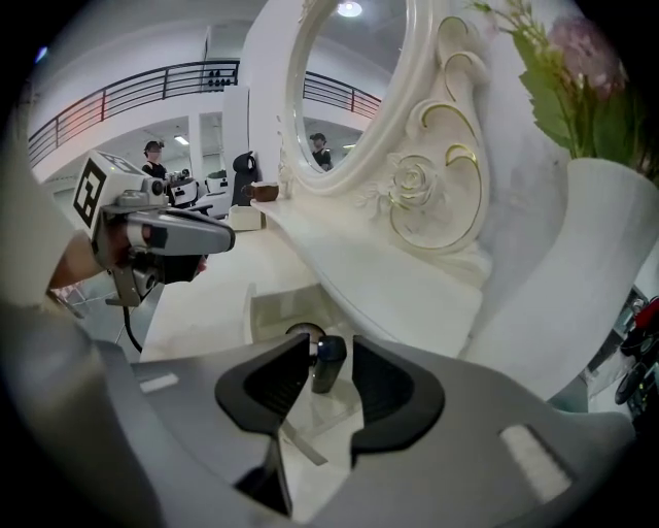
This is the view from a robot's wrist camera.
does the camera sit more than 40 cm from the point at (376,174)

Nope.

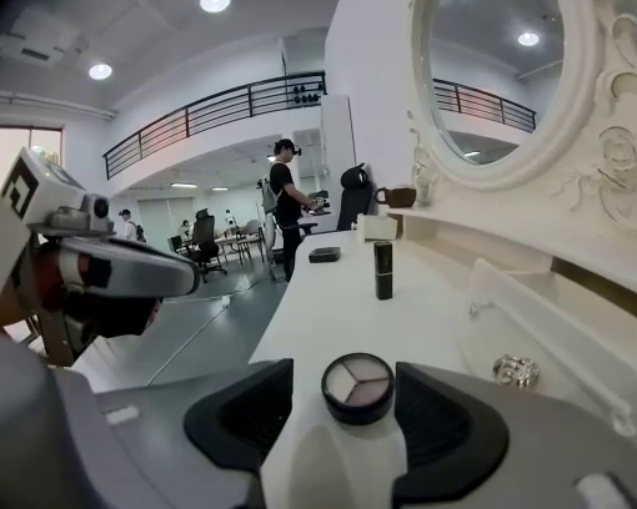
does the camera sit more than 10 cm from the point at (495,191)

Yep.

